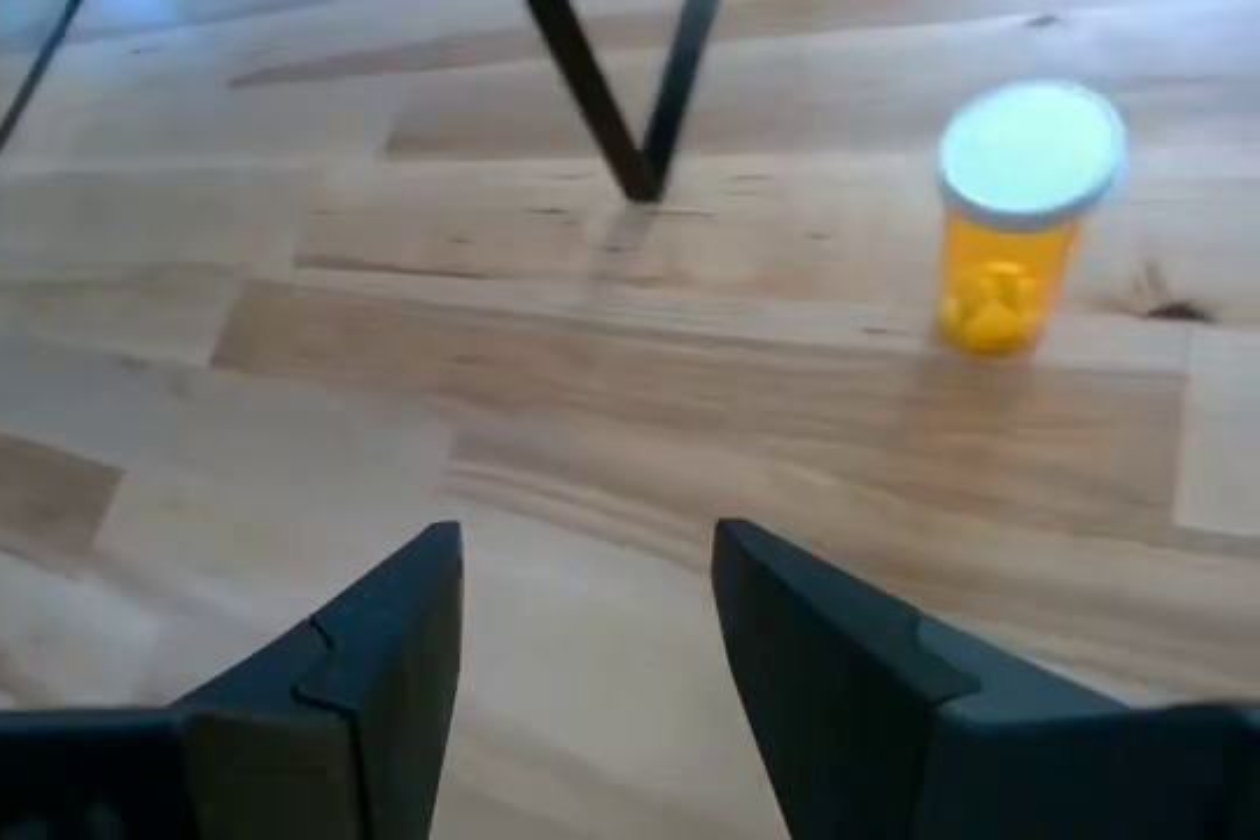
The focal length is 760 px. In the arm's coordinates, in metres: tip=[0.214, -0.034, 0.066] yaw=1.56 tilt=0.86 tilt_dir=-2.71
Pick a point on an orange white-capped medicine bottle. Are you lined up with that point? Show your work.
Orange white-capped medicine bottle: pixel (1034, 138)
Where the gripper would land if lowered straight down: (727, 620)
Error right in the image ≈ 0.071 m
Error up in the image ≈ 0.067 m
Image right, in the arm's axes = (cos(yaw), sin(yaw)) = (cos(1.56), sin(1.56)) = (0.011, 1.000)
Image up, in the arm's axes = (-sin(yaw), cos(yaw)) = (-1.000, 0.011)
Move = error right · image right + error up · image up = 0.071 · (0.011, 1.000) + 0.067 · (-1.000, 0.011) = (-0.066, 0.072) m
Target = tip + move = (0.214, -0.034) + (-0.066, 0.072) = (0.148, 0.038) m
Length of the move = √((-0.066)² + 0.072²) = 0.098 m
Lined up (within 0.02 m)? 0.098 ≥ 0.02, so no
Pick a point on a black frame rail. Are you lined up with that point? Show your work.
Black frame rail: pixel (635, 162)
Where the gripper would land if lowered straight down: (727, 620)
Error right in the image ≈ -0.009 m
Error up in the image ≈ 0.124 m
Image right, in the arm's axes = (cos(yaw), sin(yaw)) = (cos(1.56), sin(1.56)) = (0.011, 1.000)
Image up, in the arm's axes = (-sin(yaw), cos(yaw)) = (-1.000, 0.011)
Move = error right · image right + error up · image up = -0.009 · (0.011, 1.000) + 0.124 · (-1.000, 0.011) = (-0.124, -0.008) m
Target = tip + move = (0.214, -0.034) + (-0.124, -0.008) = (0.090, -0.042) m
Length of the move = √((-0.124)² + (-0.008)²) = 0.124 m
Lined up (within 0.02 m)? 0.124 ≥ 0.02, so no
